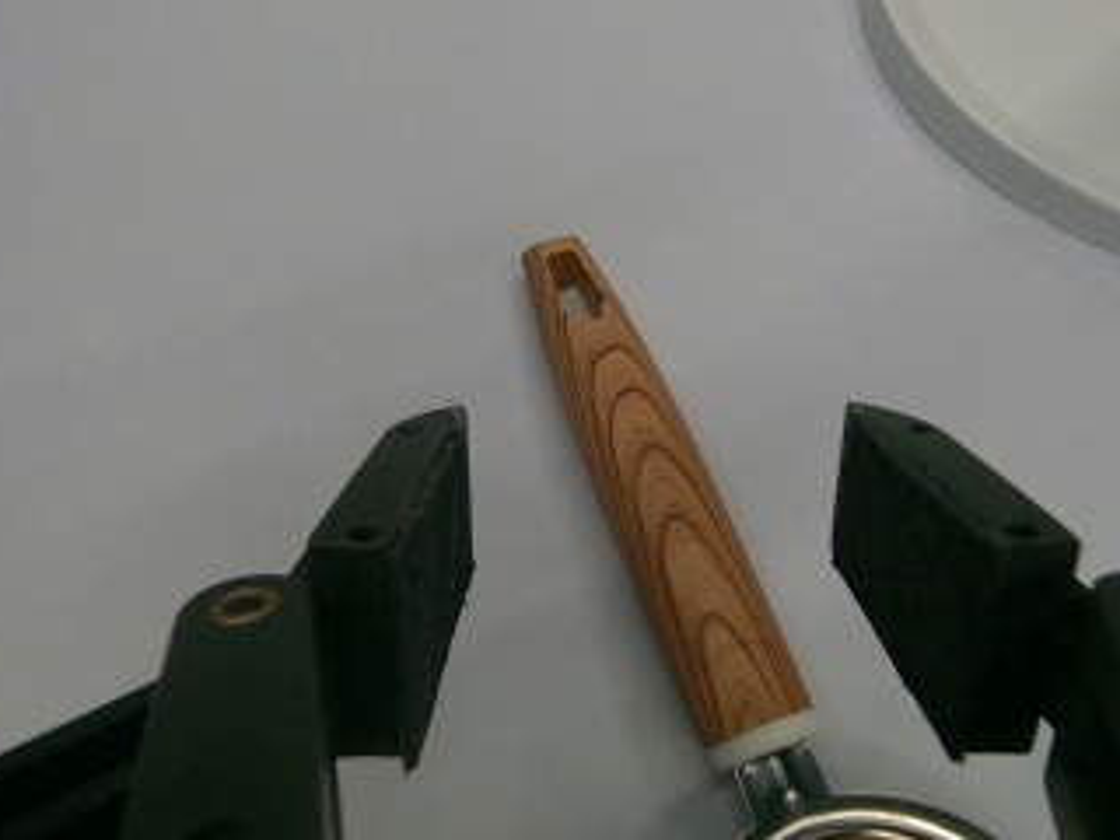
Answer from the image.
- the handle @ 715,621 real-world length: 11.5cm.
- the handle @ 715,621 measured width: 2.0cm.
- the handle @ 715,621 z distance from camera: 13.5cm.
